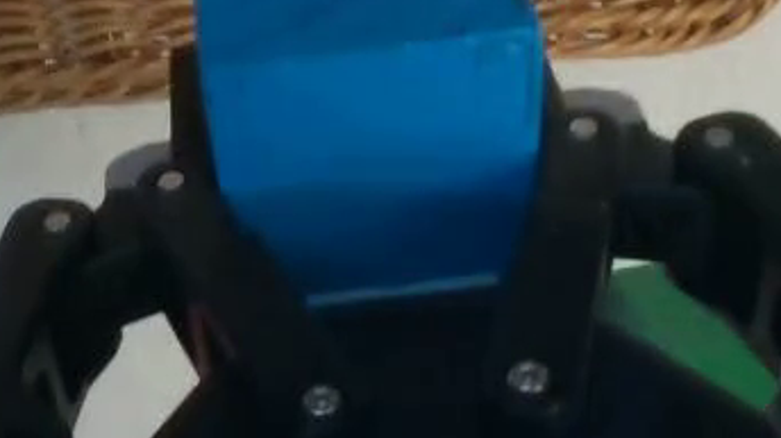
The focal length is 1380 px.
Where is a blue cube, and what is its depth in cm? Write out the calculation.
Pixel: (373, 76)
Opposite edges: (207, 112), (543, 68)
Apparent size = sqrt((543 - 207)**2 + (112 - 68)**2) = 339 px
Real size ~ 4.0 cm
Distance from the camera = focal length * real size / apparent size = 1380 * 4.0 / 339 = 16.3 cm
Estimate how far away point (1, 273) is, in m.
0.18
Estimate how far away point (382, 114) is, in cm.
16.7
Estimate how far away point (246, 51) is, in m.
0.17
